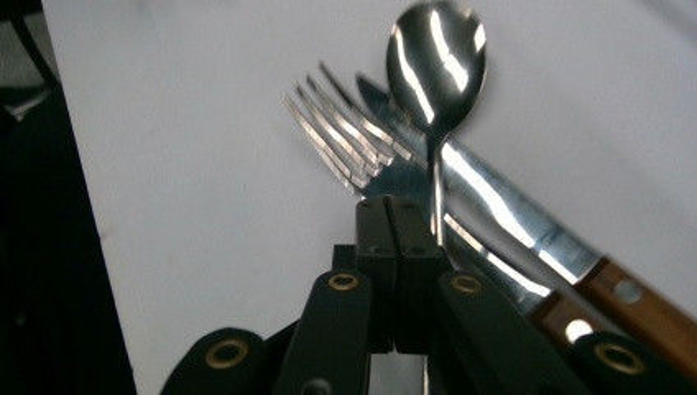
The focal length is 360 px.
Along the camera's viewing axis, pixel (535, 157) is 12.3 centimeters out.
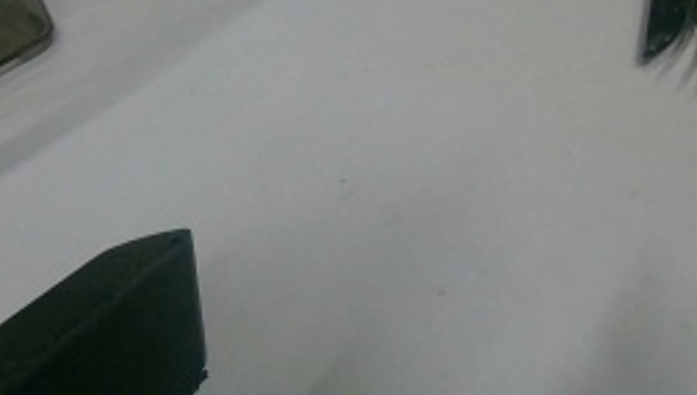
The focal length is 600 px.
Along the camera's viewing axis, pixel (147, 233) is 14.8 centimeters out.
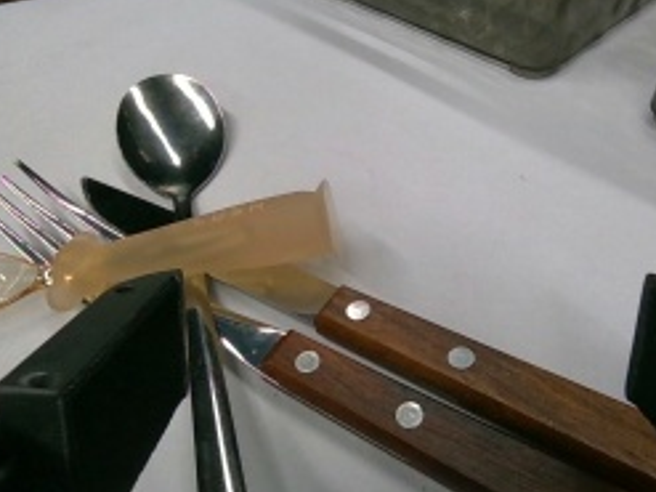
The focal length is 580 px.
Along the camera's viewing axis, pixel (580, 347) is 13.5 centimeters out.
